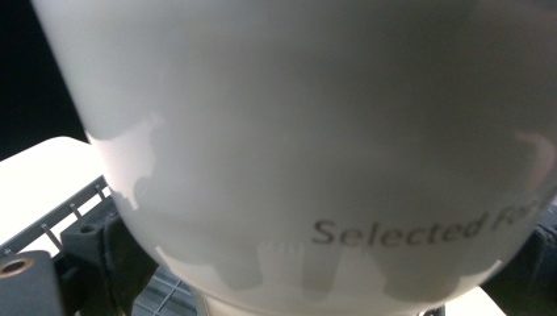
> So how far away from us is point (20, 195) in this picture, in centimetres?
about 34.1 centimetres
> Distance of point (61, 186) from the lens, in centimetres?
about 35.5 centimetres
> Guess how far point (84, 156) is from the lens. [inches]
about 16.1 inches
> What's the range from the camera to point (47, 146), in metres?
about 0.426 metres
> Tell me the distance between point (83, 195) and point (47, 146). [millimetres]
about 318 millimetres
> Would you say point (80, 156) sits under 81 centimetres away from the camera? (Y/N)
Y
